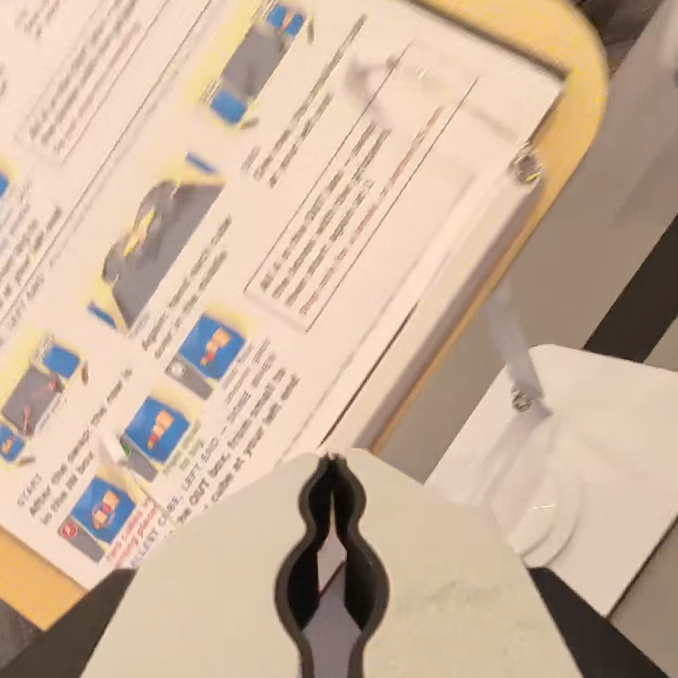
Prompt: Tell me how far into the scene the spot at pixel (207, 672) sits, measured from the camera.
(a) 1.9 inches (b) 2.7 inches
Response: (b)

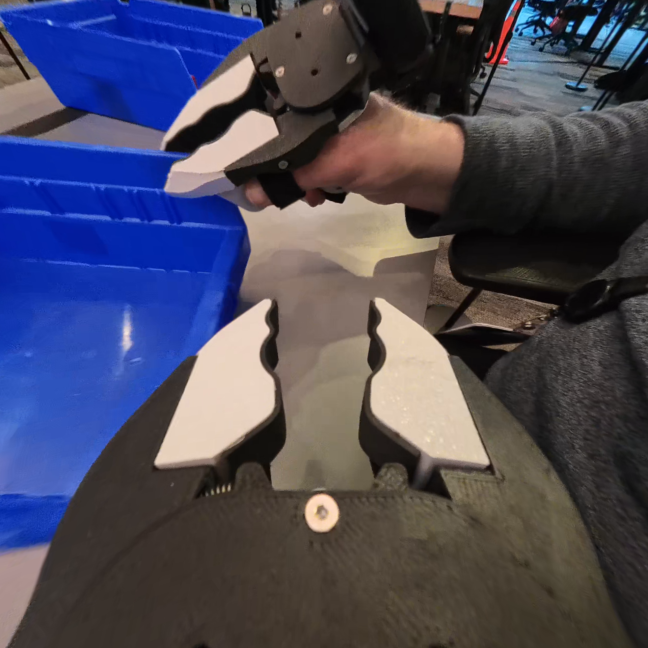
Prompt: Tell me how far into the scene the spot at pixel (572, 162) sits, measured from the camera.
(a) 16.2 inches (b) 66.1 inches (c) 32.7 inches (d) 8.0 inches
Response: (d)

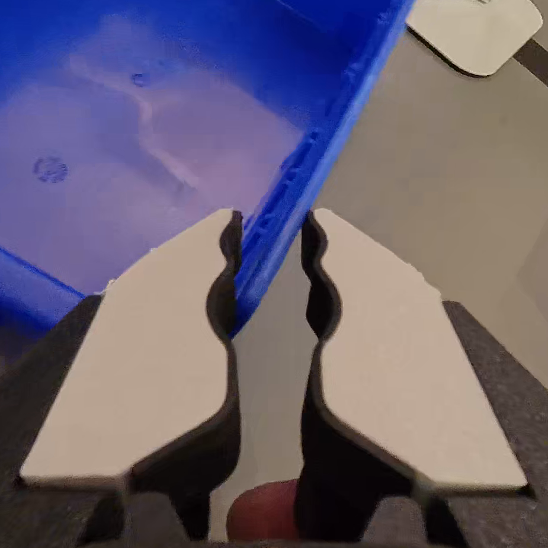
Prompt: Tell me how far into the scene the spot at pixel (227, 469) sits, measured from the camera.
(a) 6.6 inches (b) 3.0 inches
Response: (b)

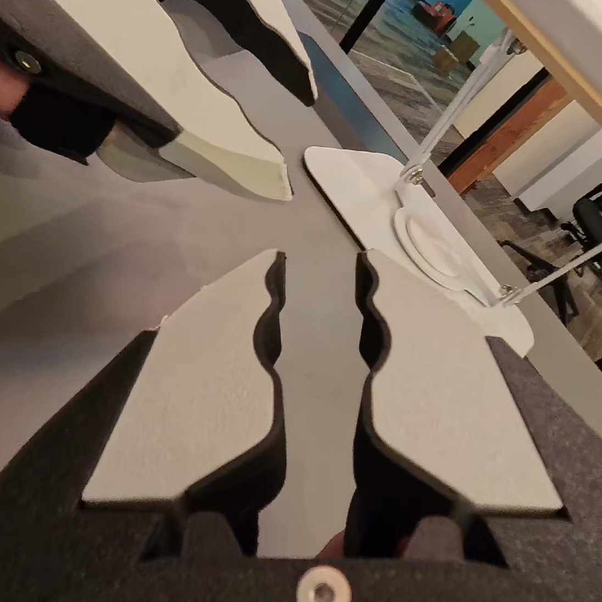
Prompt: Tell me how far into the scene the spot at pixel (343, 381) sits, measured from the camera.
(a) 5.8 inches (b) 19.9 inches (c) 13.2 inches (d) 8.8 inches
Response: (d)

